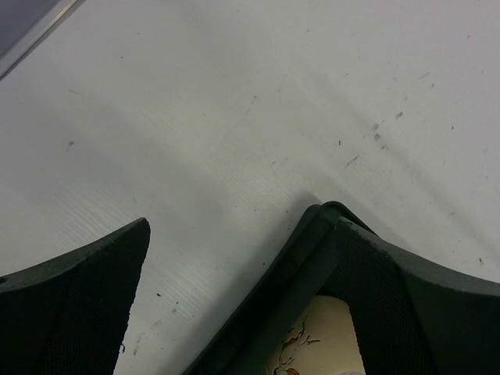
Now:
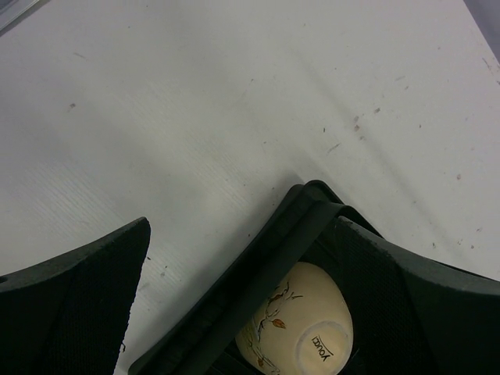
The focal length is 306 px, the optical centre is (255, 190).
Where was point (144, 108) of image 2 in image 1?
[142, 138]
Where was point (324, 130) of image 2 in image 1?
[340, 142]
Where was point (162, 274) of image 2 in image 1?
[174, 310]
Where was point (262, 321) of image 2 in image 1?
[275, 369]
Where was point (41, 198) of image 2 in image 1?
[46, 239]
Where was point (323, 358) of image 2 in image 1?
out of view
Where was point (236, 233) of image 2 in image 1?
[249, 263]
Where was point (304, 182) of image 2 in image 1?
[321, 202]
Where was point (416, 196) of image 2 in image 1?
[453, 207]
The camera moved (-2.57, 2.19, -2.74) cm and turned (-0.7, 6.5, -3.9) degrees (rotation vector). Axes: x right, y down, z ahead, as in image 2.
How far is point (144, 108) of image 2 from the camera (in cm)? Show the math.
In image 1: (142, 138)
Lens distortion: small
Corrected for the turn = (142, 138) rotated by (0.7, -6.5, 3.9) degrees = (105, 122)
Parallax in x = 105 - 144 = -39 px
Pixels from centre = 105 - 255 = -150 px
Depth = (focal length * move right - pixels from centre * move ahead) / parallax = (306 * (-2.57) - (-150) * (-2.74)) / (-39) = (-786.42 - 411) / (-39) = -1197.42 / (-39) = 30.7 cm
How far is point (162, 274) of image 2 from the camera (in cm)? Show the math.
In image 1: (174, 310)
Lens distortion: small
Corrected for the turn = (174, 310) rotated by (0.7, -6.5, 3.9) degrees = (128, 303)
Parallax in x = 128 - 162 = -34 px
Pixels from centre = 128 - 255 = -127 px
Depth = (focal length * move right - pixels from centre * move ahead) / parallax = (306 * (-2.57) - (-127) * (-2.74)) / (-34) = (-786.42 - 347.98) / (-34) = -1134.4 / (-34) = 33.4 cm
